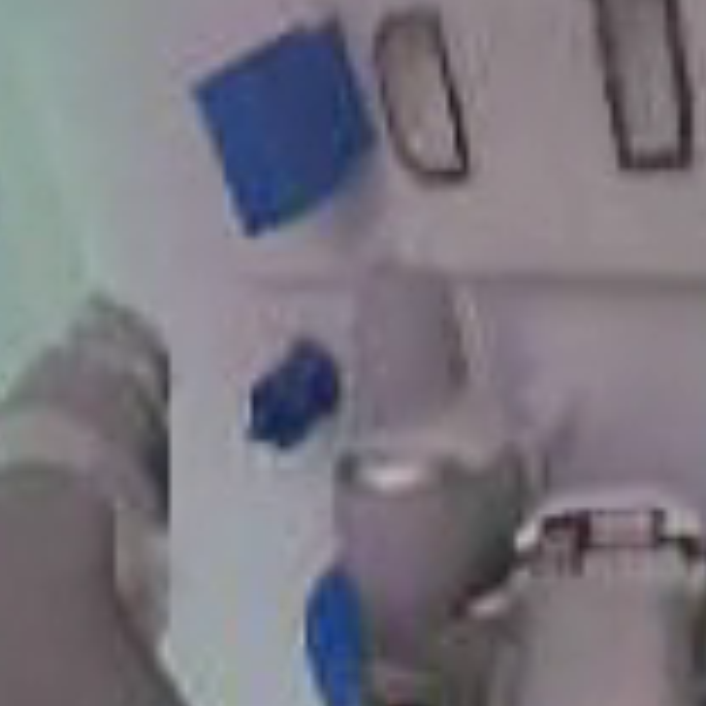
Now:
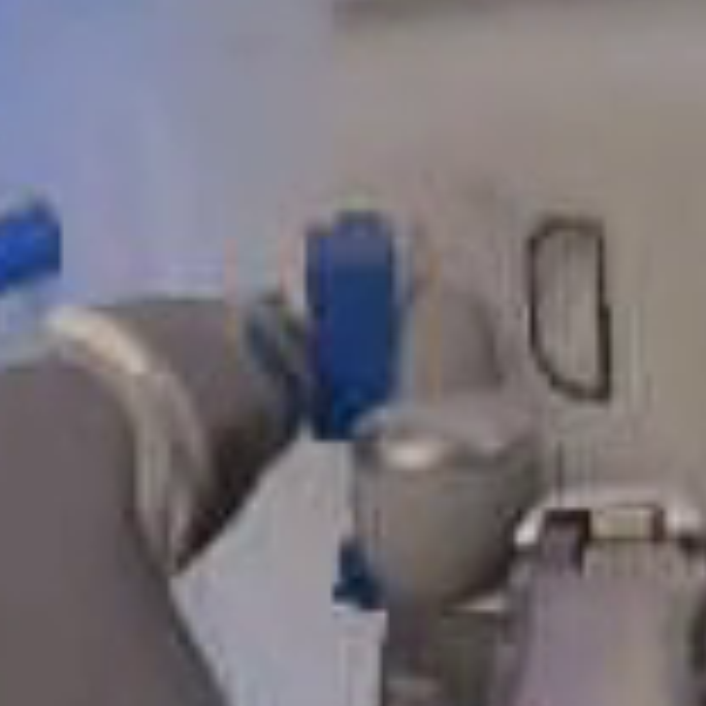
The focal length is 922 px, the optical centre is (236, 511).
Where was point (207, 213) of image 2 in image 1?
[87, 104]
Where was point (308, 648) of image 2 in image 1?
[224, 495]
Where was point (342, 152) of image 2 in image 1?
[200, 9]
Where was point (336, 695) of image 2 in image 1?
[274, 549]
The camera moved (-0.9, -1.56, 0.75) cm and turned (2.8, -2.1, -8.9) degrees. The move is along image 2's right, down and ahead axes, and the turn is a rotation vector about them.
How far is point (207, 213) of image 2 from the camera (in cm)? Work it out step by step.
In image 1: (87, 104)
Lens distortion: too large to triangulate
Depth ≈ 19.5 cm
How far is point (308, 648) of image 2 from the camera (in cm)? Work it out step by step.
In image 1: (224, 495)
Lens distortion: too large to triangulate
Depth ≈ 23.1 cm
